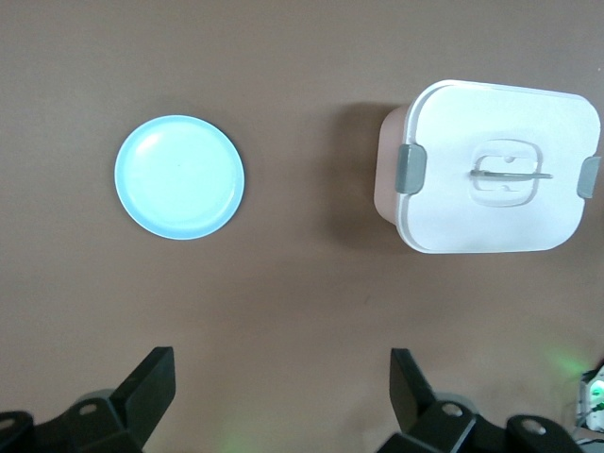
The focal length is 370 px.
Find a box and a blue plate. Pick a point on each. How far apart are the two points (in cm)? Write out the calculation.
Box: pixel (491, 179), depth ≈ 52.2 cm
Blue plate: pixel (179, 177), depth ≈ 55.9 cm
Difference across the image ≈ 45.9 cm
Depth difference = 55.9 - 52.2 = 3.7 cm
Straight-line distance = √(difference across the image² + depth difference²) = √(45.9² + 3.7²) = 46.0 cm
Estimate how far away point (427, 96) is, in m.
0.471
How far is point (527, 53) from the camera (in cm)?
66.1
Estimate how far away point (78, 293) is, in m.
0.566
